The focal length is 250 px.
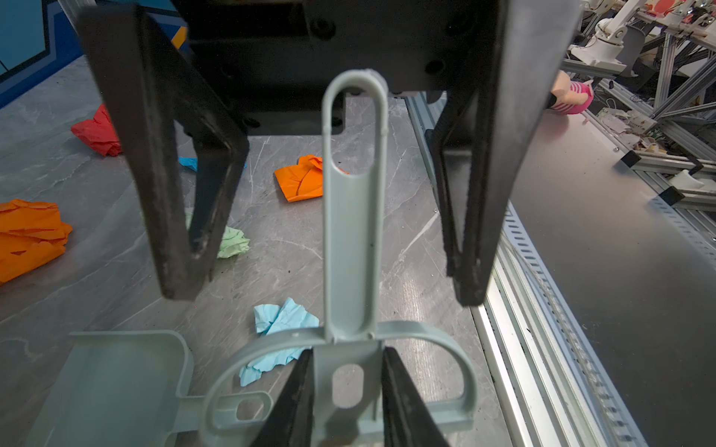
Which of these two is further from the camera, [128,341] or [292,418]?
[128,341]

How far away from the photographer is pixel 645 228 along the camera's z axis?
1.480 ft

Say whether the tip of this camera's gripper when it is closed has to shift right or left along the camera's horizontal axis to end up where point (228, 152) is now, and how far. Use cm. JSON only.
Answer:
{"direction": "left", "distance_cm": 5.3}

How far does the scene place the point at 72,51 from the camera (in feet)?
1.76

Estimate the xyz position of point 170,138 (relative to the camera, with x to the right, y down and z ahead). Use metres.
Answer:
(-0.053, -0.022, 0.074)

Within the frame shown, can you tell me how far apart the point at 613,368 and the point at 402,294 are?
25.5cm

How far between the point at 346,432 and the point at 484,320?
0.27 m

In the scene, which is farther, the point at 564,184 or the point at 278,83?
the point at 564,184

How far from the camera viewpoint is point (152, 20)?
0.07 metres

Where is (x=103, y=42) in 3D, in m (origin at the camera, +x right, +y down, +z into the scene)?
(-0.064, -0.043, 0.065)

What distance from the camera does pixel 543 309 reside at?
1.061ft

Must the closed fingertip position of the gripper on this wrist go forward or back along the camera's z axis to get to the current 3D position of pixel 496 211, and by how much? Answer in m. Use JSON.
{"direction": "back", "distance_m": 0.027}

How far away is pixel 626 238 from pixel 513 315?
303 millimetres

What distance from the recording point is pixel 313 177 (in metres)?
0.38

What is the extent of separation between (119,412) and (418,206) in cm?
39.5

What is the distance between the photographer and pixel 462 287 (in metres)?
0.08

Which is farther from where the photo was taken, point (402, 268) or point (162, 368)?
point (402, 268)

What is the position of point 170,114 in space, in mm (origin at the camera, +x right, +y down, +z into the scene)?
(-53, -29, 75)

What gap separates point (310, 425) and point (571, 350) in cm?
35.4

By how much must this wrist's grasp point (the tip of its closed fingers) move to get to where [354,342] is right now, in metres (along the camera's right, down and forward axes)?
(0.002, -0.011, -0.008)

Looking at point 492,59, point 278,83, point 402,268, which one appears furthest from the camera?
point 402,268

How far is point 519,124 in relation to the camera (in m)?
0.06

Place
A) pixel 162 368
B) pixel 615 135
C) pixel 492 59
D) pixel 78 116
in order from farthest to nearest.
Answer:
pixel 615 135
pixel 78 116
pixel 162 368
pixel 492 59

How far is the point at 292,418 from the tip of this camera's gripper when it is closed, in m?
0.03

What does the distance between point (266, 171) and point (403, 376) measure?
0.37 metres

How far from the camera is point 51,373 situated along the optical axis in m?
0.21

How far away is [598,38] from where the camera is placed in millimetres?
886
